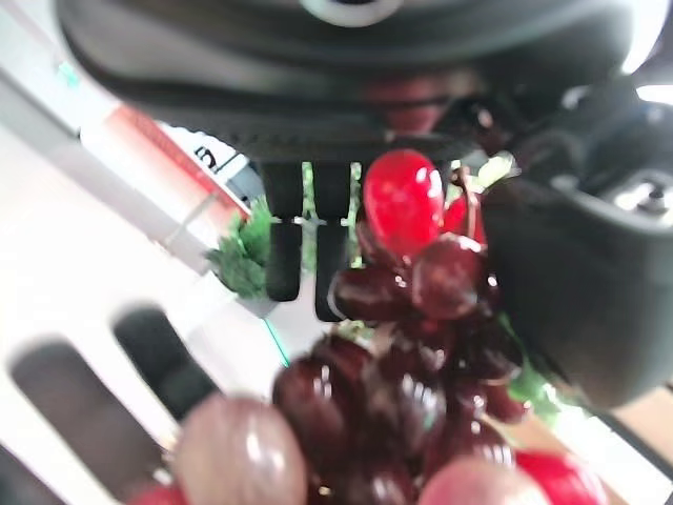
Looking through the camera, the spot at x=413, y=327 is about 8.5 cm away.
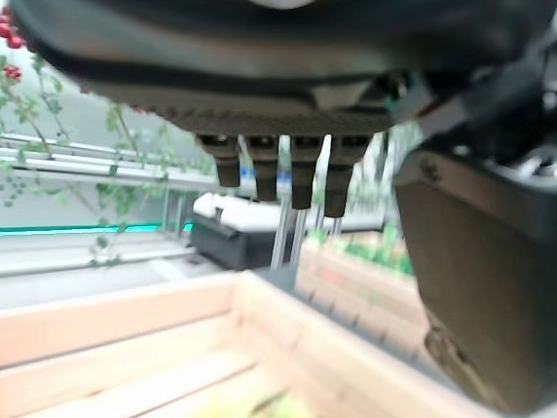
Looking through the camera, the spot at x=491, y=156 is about 6.2 cm away.
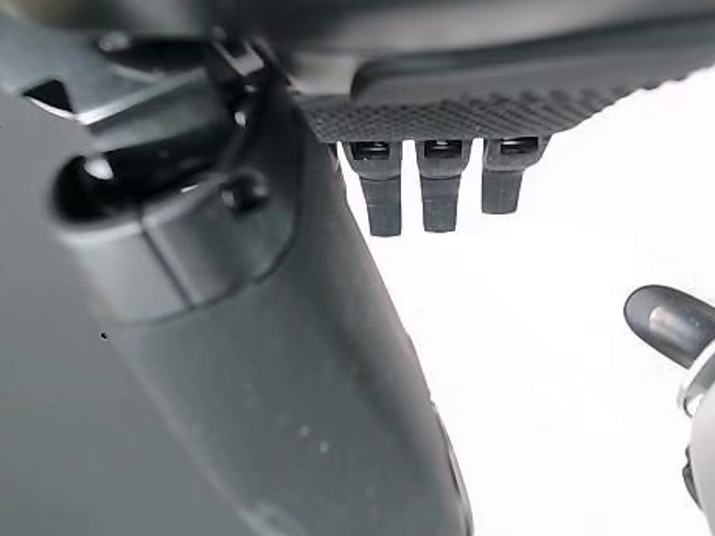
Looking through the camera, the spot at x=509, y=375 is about 54.9 cm away.
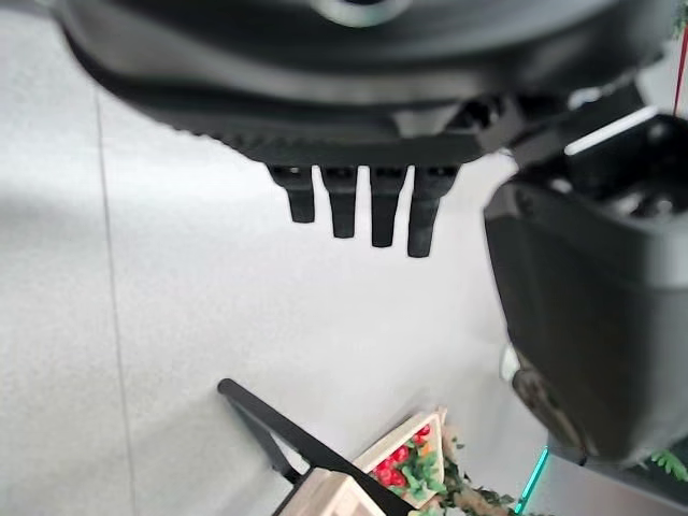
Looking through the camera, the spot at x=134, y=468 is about 55.6 cm away.
